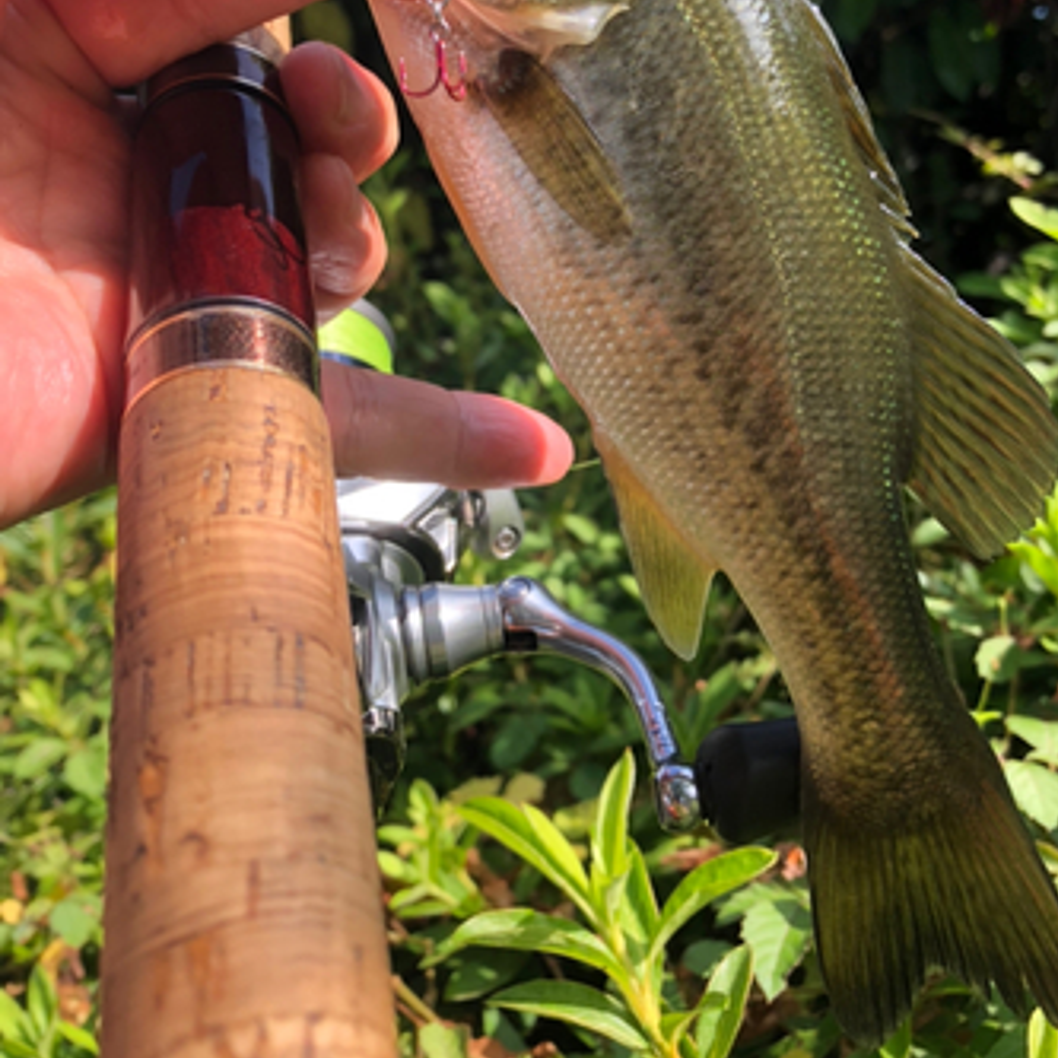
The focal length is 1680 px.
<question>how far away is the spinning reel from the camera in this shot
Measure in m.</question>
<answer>0.287m</answer>
